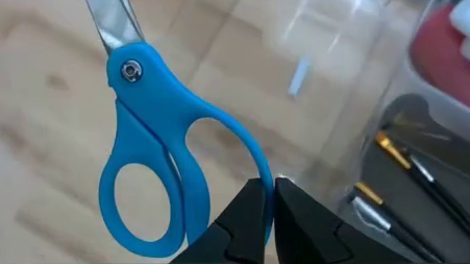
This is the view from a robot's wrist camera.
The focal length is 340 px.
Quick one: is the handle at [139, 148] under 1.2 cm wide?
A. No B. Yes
A

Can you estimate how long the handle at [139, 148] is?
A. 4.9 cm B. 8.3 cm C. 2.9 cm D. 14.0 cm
A

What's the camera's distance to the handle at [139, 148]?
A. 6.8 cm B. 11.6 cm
B

